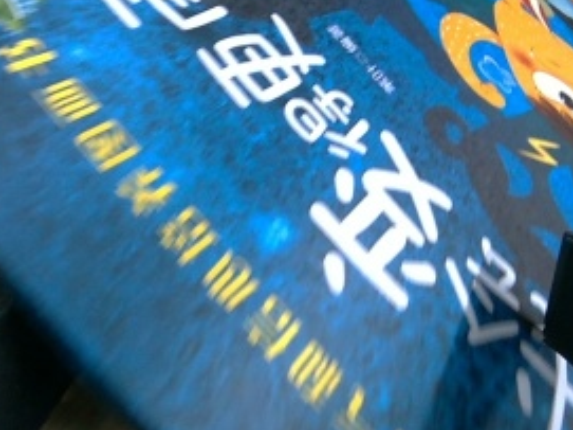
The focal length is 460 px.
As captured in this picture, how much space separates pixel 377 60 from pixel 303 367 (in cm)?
7.9

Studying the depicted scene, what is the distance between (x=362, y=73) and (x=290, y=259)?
5.5cm

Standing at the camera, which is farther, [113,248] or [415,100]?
[415,100]

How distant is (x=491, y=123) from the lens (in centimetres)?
12.4

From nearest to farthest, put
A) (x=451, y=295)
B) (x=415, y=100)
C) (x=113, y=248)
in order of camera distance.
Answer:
(x=113, y=248) < (x=451, y=295) < (x=415, y=100)

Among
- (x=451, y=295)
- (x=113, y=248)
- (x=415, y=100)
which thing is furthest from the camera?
(x=415, y=100)

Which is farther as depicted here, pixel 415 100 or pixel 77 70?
pixel 415 100

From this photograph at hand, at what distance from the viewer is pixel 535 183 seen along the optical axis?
117 millimetres

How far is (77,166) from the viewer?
0.217 feet

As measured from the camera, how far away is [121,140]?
0.072 metres

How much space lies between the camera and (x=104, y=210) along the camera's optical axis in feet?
0.212

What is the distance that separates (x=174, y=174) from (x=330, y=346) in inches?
1.42

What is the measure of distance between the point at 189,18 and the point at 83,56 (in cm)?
2.5

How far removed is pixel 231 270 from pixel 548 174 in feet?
0.322

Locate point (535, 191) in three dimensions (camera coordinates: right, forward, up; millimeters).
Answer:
(62, 115, 6)

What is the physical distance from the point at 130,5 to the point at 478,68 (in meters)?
0.104

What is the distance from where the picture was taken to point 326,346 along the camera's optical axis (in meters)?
0.070

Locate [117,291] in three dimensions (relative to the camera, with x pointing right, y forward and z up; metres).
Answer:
(-0.022, 0.060, -0.010)

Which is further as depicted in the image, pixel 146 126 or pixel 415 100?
pixel 415 100

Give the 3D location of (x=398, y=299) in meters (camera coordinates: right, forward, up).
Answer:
(0.019, 0.080, -0.015)

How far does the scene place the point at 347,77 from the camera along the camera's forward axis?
0.342 ft

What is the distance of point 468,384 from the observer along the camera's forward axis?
78 millimetres

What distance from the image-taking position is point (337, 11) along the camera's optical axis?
0.388 feet
